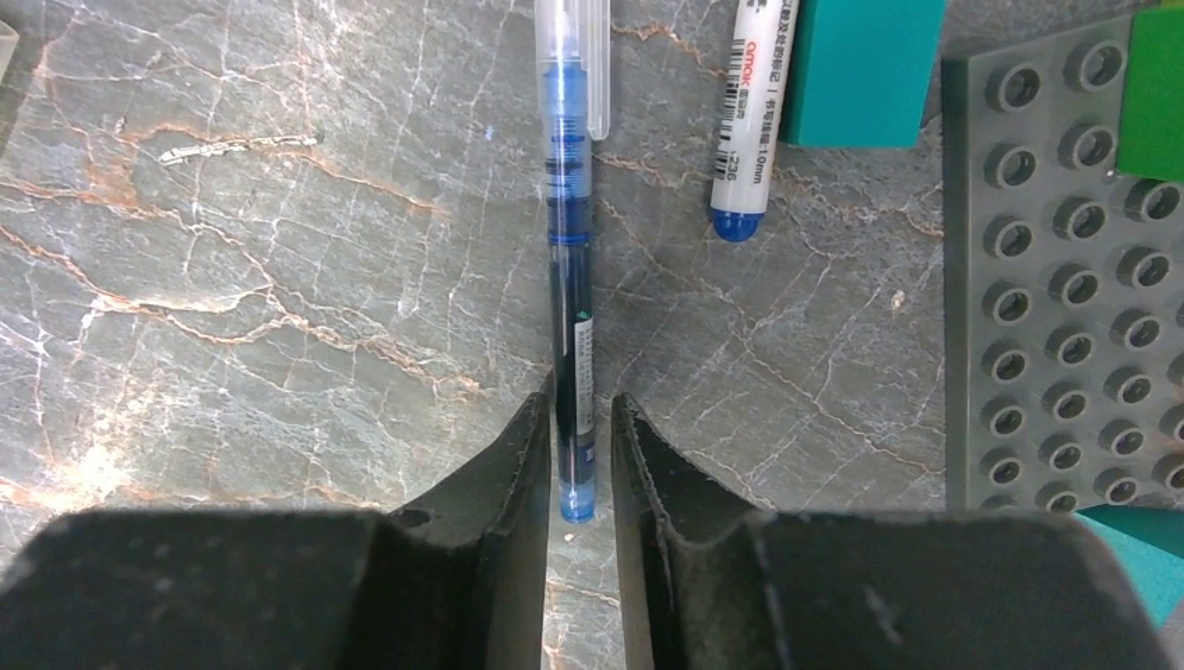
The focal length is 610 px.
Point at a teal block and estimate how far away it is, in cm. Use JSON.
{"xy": [855, 63], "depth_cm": 11.5}
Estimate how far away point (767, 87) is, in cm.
11.7
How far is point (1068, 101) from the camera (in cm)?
12.3
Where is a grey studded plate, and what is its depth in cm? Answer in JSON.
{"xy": [1061, 307], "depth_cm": 14.2}
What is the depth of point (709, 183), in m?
0.135
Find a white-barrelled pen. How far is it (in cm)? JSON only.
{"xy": [744, 112], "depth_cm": 11.9}
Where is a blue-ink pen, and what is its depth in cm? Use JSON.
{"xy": [570, 265], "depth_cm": 13.2}
